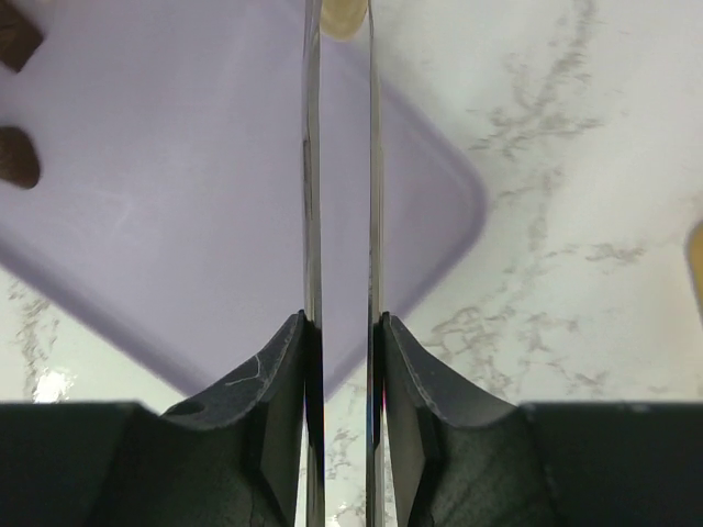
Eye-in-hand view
(1) Need to know the nearer one: the spot at 635,363 or the spot at 275,200.
Solution: The spot at 275,200
(2) What's the distance from my viewpoint to the spot at 594,142?
Solution: 26.5cm
(3) Kindly provide the distance between the spot at 635,363 and the spot at 275,200.
Solution: 27.7cm
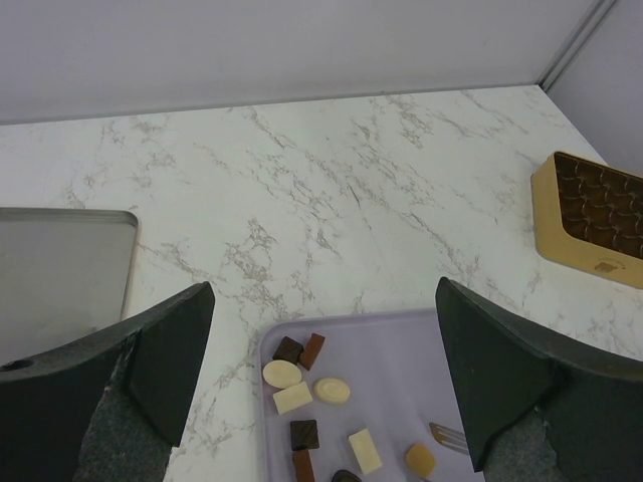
(4) Need to know the nearer one: the spot at 400,223 or the spot at 108,228.
Solution: The spot at 108,228
(5) What's the distance from my viewpoint to the spot at 205,323?
Solution: 14.0cm
(6) Kindly provide the distance between the spot at 315,458 and the spot at 400,223.
Solution: 31.9cm
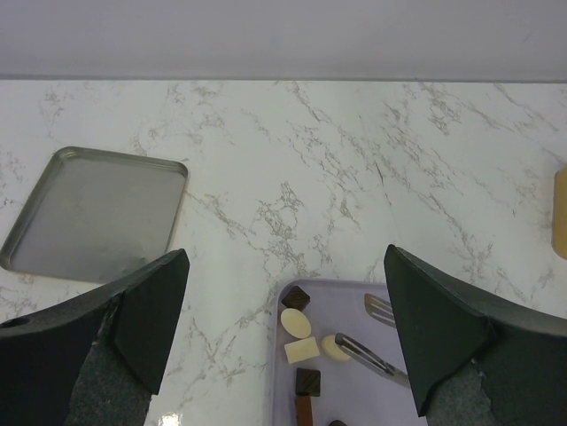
(7) Need to know the nearer one: the spot at 549,271 or the spot at 342,98.
Solution: The spot at 549,271
(8) What's the distance from my viewpoint to the spot at 195,222?
Solution: 46.3cm
(9) Kindly provide the distance between the spot at 195,222 and the spot at 246,47.
Solution: 32.6cm
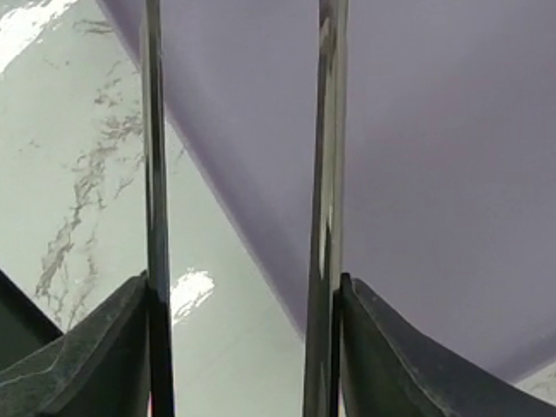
(10) What's the distance from my viewpoint to the spot at 76,246?
Solution: 27.1cm
(11) Kindly provide the distance between the spot at 196,378 and the spot at 378,282.
Solution: 8.8cm
